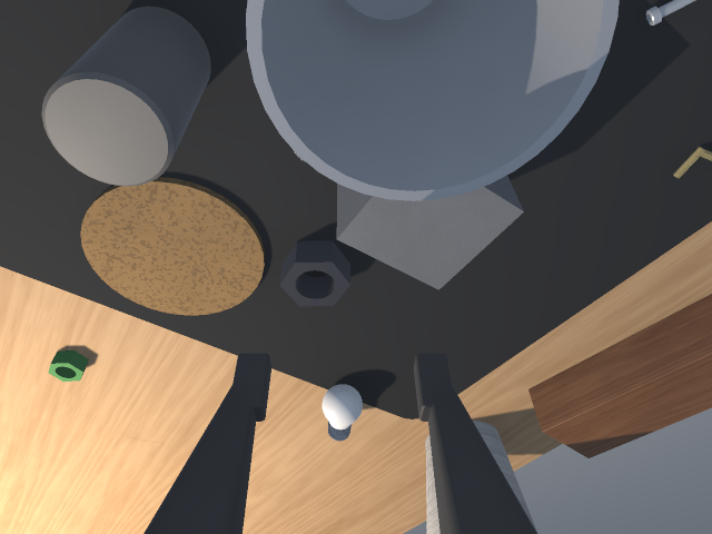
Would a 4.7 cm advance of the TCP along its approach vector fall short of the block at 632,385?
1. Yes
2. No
1. Yes
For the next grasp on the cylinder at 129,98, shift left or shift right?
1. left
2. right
1. left
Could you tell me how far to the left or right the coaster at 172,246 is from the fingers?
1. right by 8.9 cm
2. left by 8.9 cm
2. left by 8.9 cm
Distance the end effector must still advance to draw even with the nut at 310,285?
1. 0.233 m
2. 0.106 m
2. 0.106 m
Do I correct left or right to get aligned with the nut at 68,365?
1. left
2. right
1. left
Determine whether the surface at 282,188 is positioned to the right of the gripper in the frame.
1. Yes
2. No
2. No
